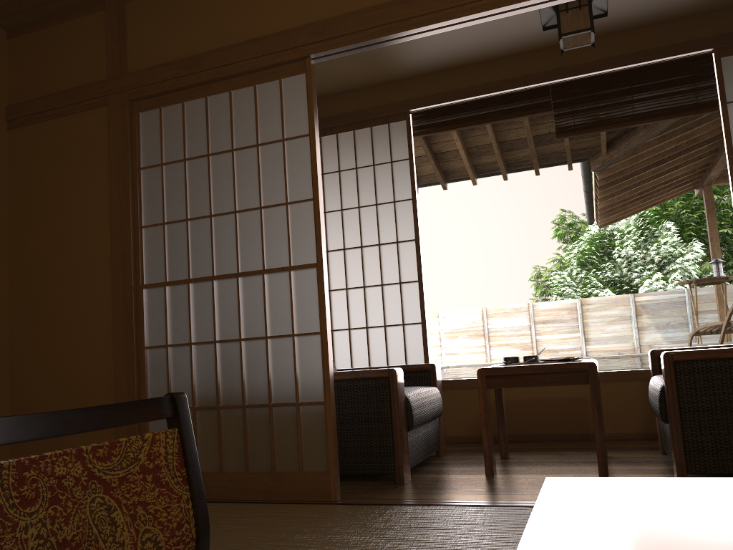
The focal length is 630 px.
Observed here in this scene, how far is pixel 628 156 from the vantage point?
5729 mm

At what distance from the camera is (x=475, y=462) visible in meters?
3.32

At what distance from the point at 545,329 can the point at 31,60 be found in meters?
8.15

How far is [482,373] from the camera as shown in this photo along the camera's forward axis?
3001mm

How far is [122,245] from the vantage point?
3096 mm

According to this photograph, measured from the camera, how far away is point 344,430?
3.00m

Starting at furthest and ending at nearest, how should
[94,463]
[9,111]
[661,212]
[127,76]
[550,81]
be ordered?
[661,212] > [550,81] > [9,111] > [127,76] > [94,463]

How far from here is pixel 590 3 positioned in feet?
10.2

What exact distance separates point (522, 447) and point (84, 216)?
2.72 metres

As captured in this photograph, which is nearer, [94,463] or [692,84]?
[94,463]

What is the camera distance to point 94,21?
3289 mm

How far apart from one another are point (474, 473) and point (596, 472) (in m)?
0.56

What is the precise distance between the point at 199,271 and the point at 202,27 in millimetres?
3737

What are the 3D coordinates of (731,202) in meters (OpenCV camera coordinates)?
(8.47, -1.98, 14.75)

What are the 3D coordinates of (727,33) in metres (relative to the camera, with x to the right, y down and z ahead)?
(2.14, -1.51, 3.76)

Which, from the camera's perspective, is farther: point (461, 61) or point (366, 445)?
point (461, 61)

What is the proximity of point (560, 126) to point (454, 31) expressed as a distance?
3.10 feet

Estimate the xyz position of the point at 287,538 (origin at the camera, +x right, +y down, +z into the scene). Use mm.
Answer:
(-267, 846, 2144)

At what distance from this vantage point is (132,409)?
1.10 m

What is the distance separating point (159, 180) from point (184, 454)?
6240mm

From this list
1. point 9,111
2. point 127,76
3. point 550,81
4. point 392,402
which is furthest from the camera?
point 550,81

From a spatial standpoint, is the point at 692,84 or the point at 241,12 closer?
the point at 241,12

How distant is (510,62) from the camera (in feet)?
13.8
